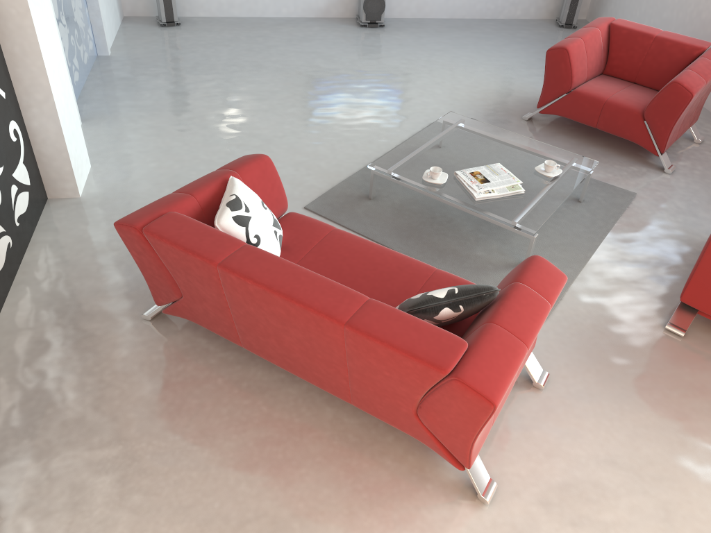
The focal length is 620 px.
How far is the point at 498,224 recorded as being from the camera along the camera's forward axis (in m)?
3.66

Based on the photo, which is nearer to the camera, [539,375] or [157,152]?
[539,375]

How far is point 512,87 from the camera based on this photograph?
5858mm

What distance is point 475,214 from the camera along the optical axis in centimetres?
372

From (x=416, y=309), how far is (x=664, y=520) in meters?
1.33

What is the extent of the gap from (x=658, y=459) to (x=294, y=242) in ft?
6.41

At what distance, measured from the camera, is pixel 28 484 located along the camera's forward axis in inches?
96.6

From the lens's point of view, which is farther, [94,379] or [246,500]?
[94,379]

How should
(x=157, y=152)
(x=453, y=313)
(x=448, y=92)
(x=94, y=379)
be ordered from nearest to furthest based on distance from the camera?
(x=453, y=313), (x=94, y=379), (x=157, y=152), (x=448, y=92)

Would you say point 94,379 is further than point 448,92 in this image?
No

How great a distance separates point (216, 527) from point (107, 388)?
2.94 feet

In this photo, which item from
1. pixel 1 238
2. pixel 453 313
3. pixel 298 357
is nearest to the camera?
pixel 453 313

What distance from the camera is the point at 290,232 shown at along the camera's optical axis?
10.5ft

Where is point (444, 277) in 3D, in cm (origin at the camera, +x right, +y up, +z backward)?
(43, -6, -297)

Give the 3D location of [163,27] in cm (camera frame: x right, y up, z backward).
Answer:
(-206, 257, -661)

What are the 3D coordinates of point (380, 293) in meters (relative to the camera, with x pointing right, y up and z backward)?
(0.12, -0.13, -2.87)

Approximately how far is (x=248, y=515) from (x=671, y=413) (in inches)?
78.5

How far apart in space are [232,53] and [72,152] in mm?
2681

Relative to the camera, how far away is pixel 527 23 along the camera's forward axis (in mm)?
7387

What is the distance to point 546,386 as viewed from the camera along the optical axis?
2.99m

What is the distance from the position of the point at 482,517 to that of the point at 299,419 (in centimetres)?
88

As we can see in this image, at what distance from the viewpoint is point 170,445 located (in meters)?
2.62

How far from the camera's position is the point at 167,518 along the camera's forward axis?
93.6 inches
